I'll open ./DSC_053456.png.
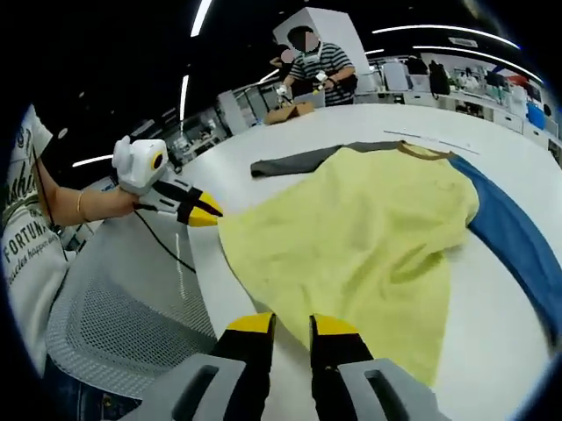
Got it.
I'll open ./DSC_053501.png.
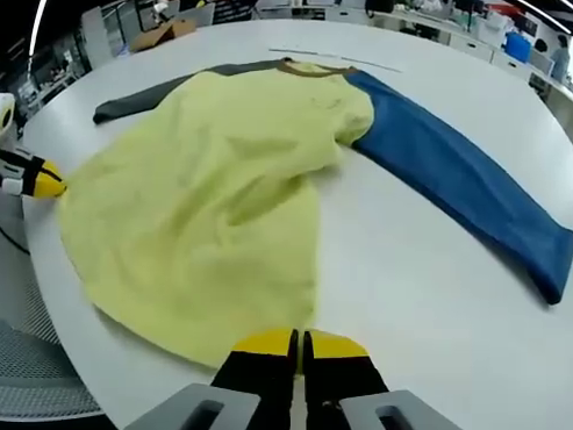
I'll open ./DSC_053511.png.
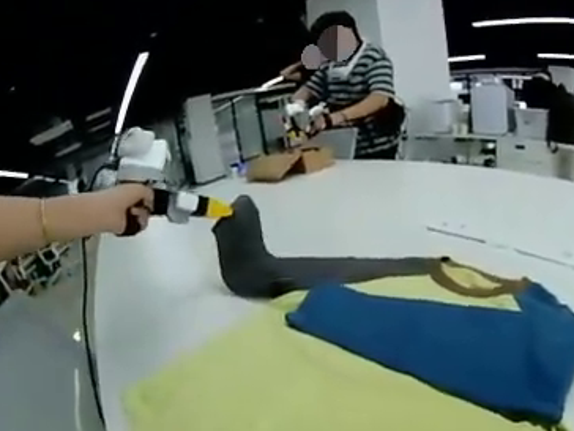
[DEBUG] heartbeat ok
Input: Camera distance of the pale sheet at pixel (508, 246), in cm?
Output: 42.6
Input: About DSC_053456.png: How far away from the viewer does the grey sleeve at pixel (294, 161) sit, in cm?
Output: 43.9
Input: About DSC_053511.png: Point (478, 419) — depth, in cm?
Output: 17.1
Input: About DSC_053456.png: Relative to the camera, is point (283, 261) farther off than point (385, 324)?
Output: Yep
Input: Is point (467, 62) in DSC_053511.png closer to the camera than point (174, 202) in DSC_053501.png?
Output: Nope
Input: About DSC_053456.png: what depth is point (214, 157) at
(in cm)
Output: 101.4
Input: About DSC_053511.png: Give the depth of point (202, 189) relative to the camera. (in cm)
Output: 169.7
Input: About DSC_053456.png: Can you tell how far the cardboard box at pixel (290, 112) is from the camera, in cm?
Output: 109.5
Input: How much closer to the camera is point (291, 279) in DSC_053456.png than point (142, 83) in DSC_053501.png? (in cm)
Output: 25.7
